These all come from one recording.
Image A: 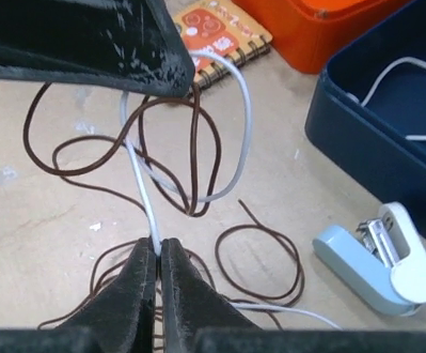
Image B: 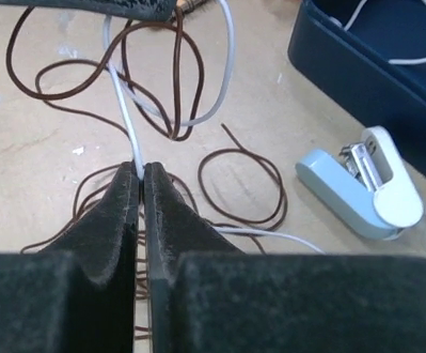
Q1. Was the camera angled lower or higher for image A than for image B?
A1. Higher

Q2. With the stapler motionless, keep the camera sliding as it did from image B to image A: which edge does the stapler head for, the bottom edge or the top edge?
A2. The bottom edge

